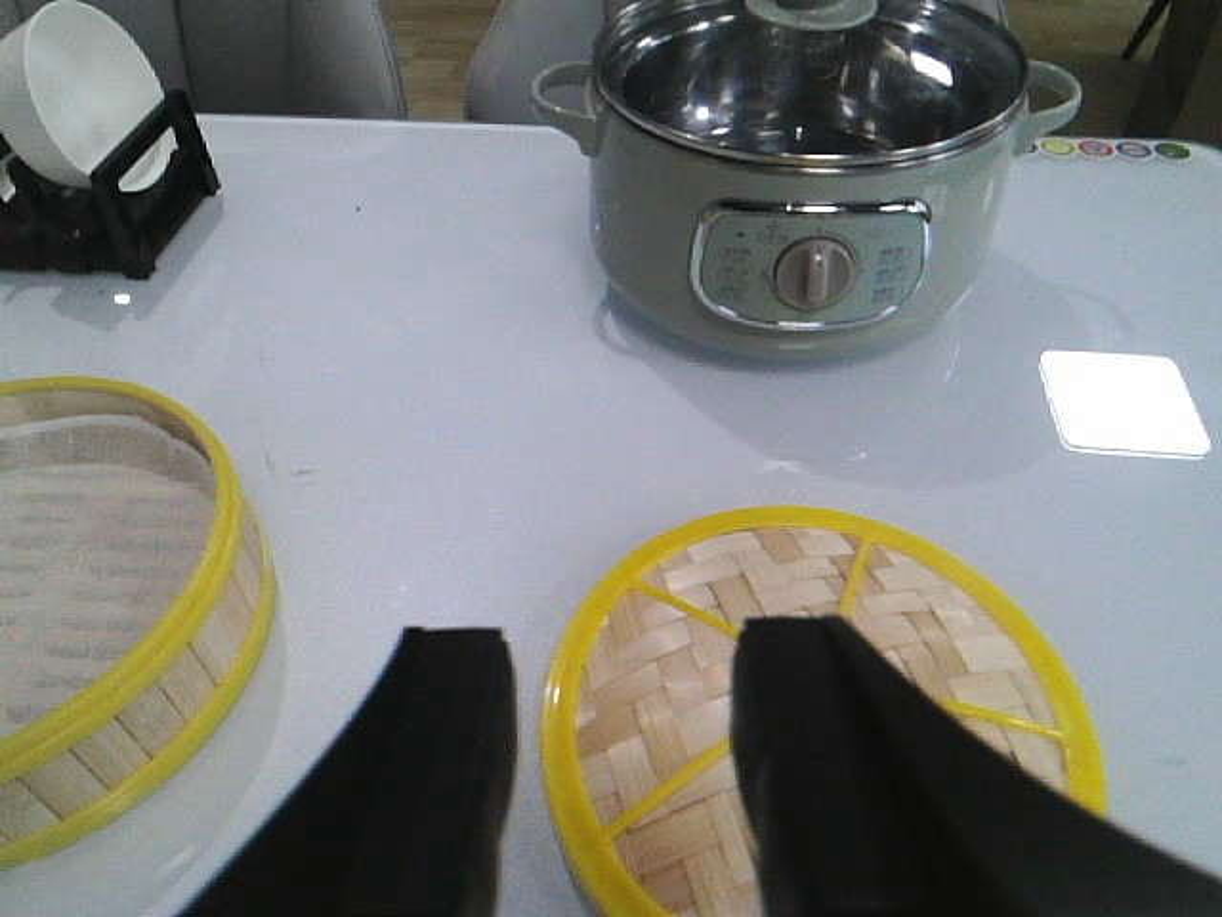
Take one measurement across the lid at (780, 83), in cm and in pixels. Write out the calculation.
Physical size ≈ 22.5 cm
Opposite edges: (594, 83), (1024, 83)
Apparent size = 1024 − 594 = 430 px
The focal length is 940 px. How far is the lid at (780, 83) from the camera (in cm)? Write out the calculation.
Depth = focal length × physical size ÷ apparent size = 940 × 22.5 ÷ 430 = 49.2 cm
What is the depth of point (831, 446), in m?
0.51
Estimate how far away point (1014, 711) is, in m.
0.37
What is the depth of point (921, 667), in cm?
37.9
